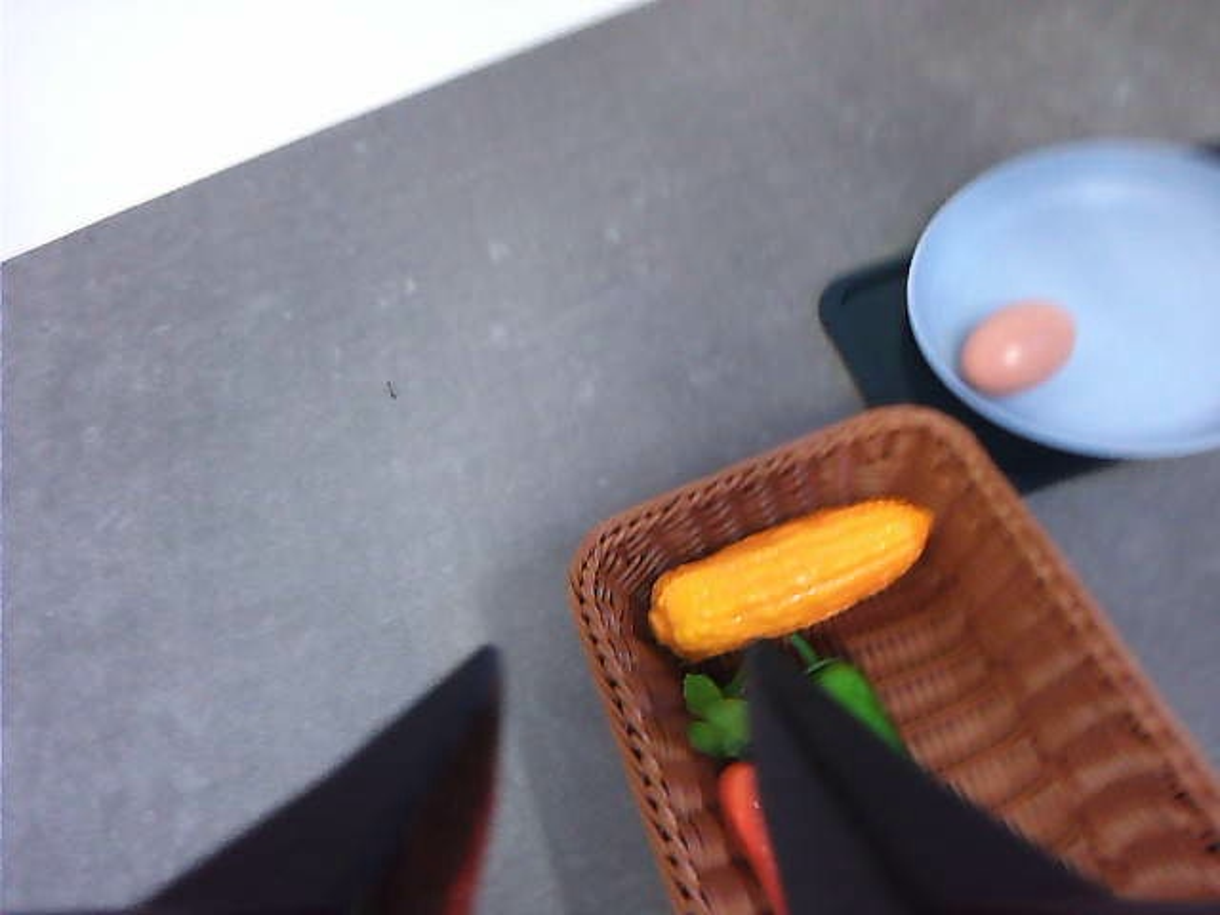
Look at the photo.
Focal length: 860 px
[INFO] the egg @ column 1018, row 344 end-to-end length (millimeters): 65
